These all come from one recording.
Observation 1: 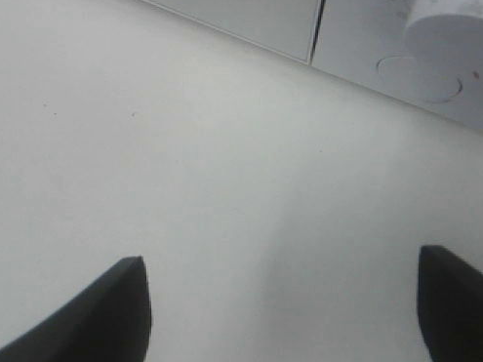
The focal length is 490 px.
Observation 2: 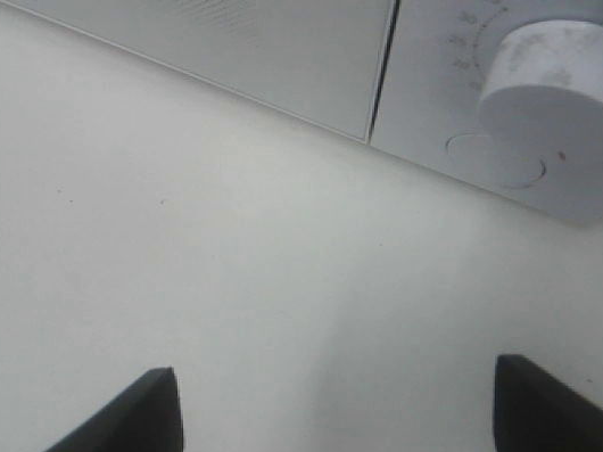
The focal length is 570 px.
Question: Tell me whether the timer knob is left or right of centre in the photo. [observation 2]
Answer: Right.

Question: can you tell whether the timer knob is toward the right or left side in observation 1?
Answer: Right.

